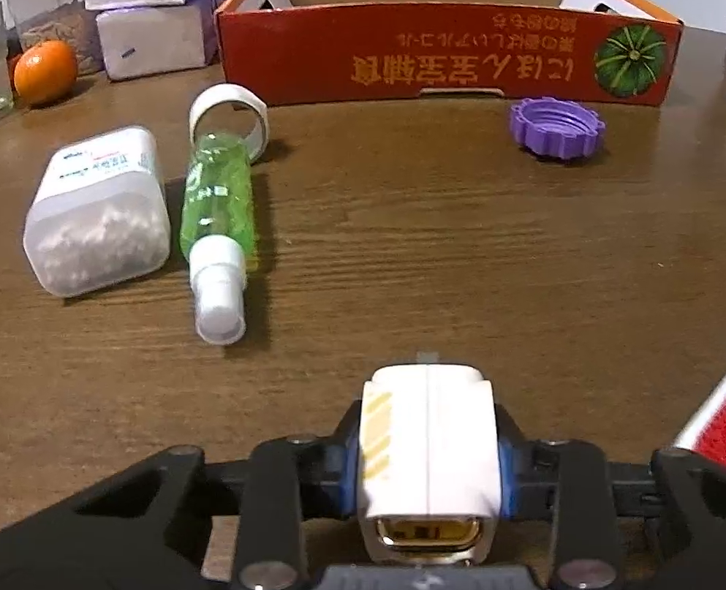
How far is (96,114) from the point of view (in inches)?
15.64

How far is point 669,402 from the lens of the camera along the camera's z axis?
0.175 meters

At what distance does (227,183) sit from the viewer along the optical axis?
240 millimetres

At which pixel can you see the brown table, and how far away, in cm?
(507, 270), 23.3 cm

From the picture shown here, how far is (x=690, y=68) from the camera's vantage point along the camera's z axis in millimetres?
446

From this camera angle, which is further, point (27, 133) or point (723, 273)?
point (27, 133)

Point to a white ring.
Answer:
[229, 119]

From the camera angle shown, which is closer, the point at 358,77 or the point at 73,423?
the point at 73,423

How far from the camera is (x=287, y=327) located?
215mm

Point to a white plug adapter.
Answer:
(428, 444)

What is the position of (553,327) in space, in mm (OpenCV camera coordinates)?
(75, 13, 207)

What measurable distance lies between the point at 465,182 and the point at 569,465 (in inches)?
8.52

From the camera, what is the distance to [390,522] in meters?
0.110

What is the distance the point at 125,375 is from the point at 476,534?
0.150 meters

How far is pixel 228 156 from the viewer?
0.839 feet

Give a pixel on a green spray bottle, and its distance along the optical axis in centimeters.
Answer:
[217, 218], 22.3 centimeters

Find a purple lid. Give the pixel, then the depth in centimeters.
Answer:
(555,128), 29.7 centimeters

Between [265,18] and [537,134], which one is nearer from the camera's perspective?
[537,134]

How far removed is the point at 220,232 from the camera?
8.64 inches

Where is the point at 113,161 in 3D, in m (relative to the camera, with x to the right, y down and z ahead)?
(-0.119, -0.061, 0.234)

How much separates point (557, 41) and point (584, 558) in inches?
14.18

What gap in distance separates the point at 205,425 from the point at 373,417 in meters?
0.085
